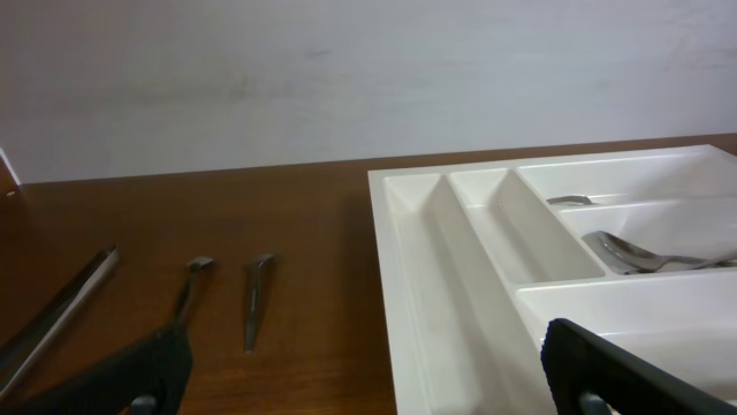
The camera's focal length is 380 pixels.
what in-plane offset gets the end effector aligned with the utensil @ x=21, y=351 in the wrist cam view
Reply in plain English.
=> Shift 288 millimetres to the left and 169 millimetres down.
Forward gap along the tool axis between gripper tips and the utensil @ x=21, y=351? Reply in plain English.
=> 152 millimetres more.
